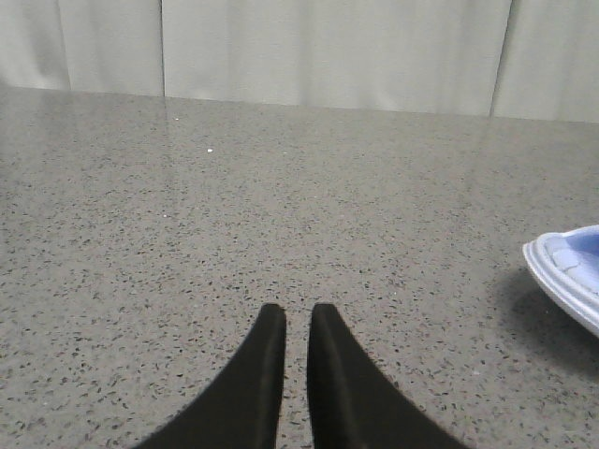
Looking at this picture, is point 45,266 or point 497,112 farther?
point 497,112

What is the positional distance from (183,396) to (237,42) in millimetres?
475

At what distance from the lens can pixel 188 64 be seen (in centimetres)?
58.1

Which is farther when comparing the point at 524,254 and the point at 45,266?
the point at 45,266

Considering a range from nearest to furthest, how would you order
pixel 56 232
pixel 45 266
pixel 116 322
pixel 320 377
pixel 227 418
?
1. pixel 227 418
2. pixel 320 377
3. pixel 116 322
4. pixel 45 266
5. pixel 56 232

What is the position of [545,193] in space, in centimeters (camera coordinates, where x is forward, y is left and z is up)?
(40.2, -21.2, 1.1)

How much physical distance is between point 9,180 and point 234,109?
0.899 feet

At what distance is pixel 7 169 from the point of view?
0.373 m

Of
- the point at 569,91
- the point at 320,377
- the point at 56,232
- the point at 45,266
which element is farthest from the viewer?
the point at 569,91

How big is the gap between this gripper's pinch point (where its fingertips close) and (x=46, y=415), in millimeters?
122

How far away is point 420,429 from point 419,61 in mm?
590

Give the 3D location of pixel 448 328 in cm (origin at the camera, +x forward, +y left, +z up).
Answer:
(23.5, -7.5, -6.2)

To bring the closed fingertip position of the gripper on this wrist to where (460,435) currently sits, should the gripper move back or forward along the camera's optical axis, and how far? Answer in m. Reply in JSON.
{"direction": "forward", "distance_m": 0.064}

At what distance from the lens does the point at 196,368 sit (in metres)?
0.201

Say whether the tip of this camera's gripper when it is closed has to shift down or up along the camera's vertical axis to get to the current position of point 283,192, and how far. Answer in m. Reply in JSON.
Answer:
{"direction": "up", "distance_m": 0.044}

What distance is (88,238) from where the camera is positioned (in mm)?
290

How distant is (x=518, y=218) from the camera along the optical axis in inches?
14.00

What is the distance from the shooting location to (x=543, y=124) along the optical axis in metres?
0.602

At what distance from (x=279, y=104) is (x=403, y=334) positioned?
43.9cm

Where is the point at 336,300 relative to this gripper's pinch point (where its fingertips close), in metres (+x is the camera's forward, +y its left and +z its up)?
(0.133, -0.020, -0.018)

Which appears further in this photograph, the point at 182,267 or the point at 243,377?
the point at 182,267

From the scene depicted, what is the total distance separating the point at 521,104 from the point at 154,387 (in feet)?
1.969

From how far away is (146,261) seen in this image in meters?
0.271

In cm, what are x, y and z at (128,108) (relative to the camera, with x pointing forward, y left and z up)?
(54.4, 20.1, 11.4)

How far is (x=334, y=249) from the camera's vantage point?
29.6 cm

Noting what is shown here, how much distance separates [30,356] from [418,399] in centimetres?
16.7

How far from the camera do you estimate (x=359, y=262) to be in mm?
285
